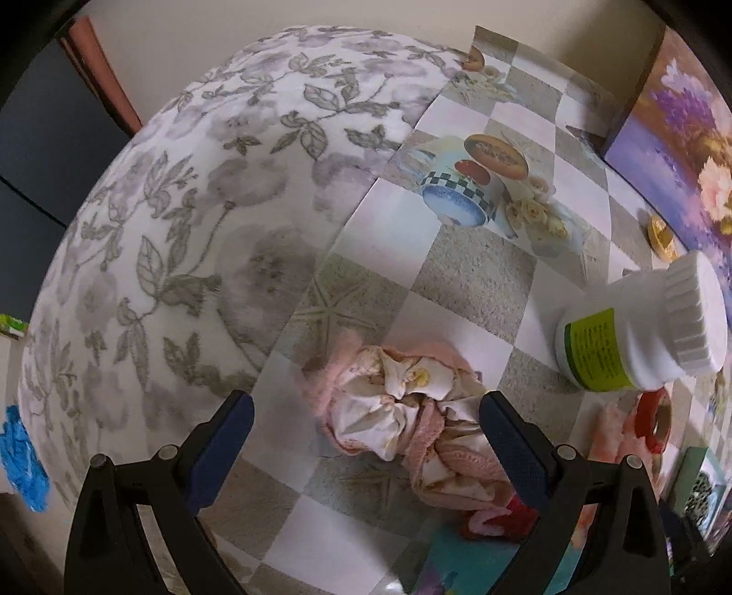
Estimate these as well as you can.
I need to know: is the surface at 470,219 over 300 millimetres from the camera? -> No.
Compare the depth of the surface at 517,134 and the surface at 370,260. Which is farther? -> surface at 517,134
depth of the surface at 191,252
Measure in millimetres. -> 154
